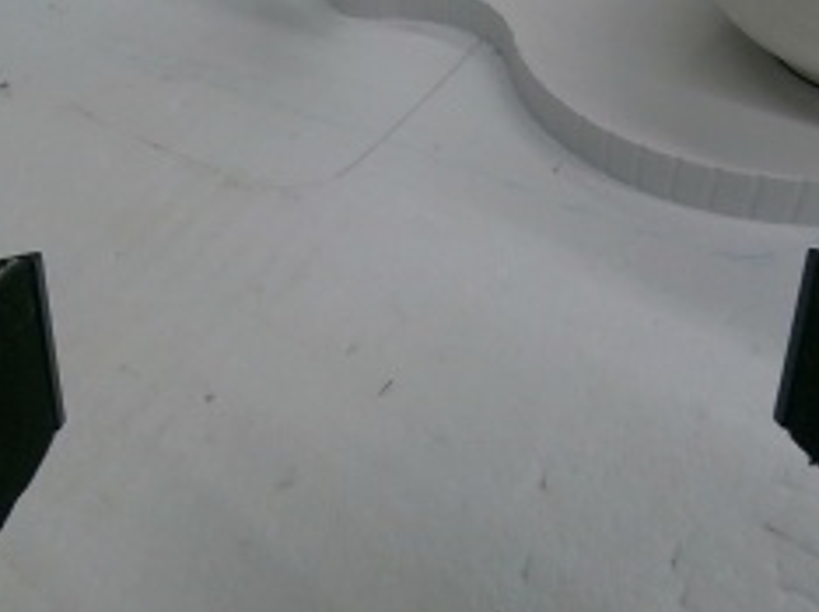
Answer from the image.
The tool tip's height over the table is 7.0 centimeters.
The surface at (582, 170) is 0.0 centimeters above the table.
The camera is 15.7 centimeters above the table.
